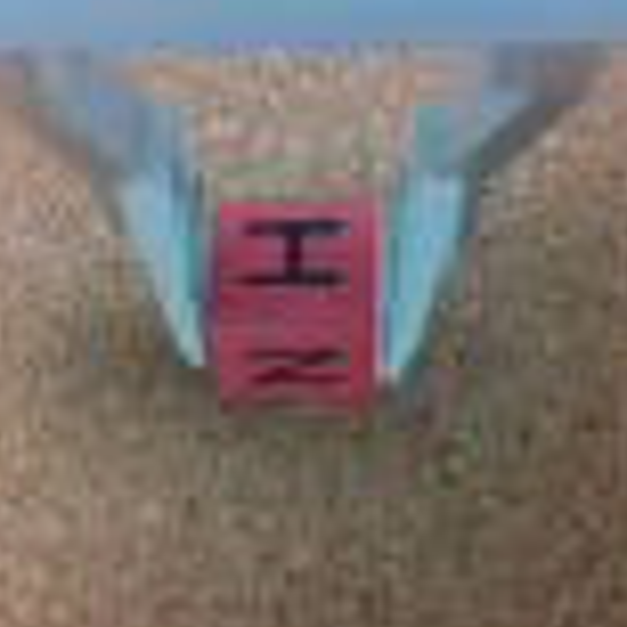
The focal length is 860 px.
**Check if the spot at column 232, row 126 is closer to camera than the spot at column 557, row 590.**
nope

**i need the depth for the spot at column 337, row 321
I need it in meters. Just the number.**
0.178

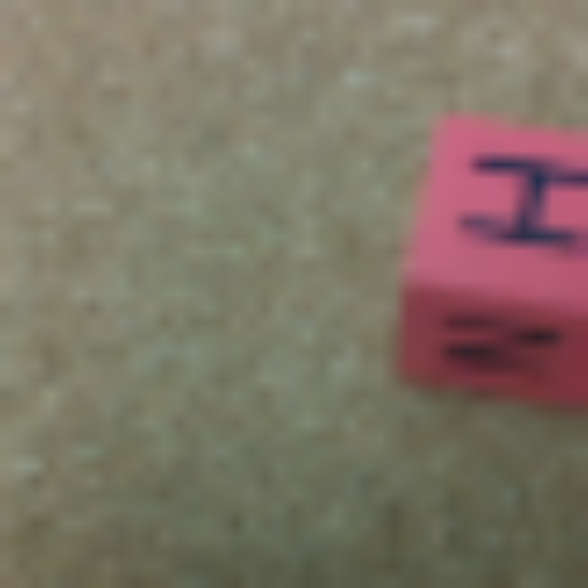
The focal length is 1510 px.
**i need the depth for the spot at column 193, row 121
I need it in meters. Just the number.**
0.306

